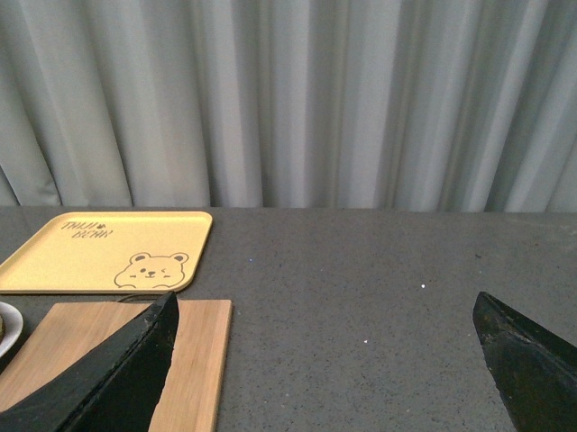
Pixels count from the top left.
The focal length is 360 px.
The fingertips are twenty-eight centimetres off the tabletop.
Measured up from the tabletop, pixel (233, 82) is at twenty-five centimetres.
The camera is thirty-five centimetres above the tabletop.
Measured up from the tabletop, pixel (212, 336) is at two centimetres.
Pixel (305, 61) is twenty-eight centimetres above the tabletop.
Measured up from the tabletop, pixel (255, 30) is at thirty-three centimetres.
